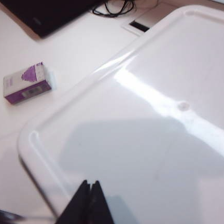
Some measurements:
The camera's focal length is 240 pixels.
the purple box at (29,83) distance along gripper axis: 28.6 cm
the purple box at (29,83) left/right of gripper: left
